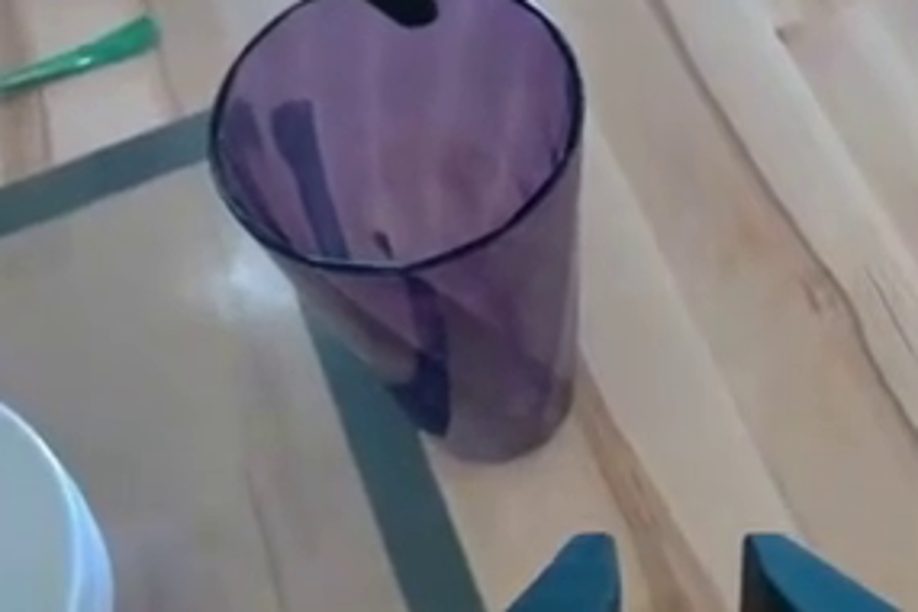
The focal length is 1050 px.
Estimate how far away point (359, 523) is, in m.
0.371
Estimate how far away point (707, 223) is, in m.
0.413
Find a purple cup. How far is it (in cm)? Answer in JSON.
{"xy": [394, 130], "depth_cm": 28.6}
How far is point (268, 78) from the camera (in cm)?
25.4
